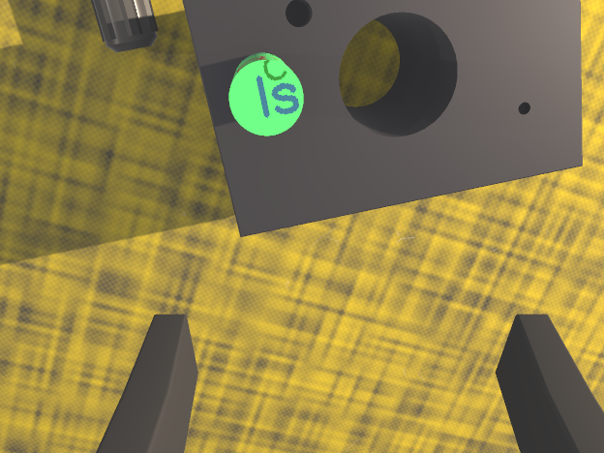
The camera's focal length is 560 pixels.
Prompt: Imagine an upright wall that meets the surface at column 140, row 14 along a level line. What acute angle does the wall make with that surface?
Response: around 36 deg

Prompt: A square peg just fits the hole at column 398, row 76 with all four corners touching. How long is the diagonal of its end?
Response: around 3.8 centimeters

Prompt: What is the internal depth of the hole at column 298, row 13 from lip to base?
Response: around 1.0 centimeters

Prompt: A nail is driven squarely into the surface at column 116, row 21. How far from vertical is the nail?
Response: around 9 deg

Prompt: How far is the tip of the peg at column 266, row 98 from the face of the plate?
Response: around 4.0 centimeters

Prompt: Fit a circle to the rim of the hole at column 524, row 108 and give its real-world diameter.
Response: around 0.4 centimeters

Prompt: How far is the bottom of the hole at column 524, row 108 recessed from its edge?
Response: around 0.4 centimeters

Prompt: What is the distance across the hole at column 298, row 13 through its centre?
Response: around 0.8 centimeters

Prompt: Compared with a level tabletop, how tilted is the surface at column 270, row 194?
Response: around 0 deg

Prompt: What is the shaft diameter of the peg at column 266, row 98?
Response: around 1.8 centimeters

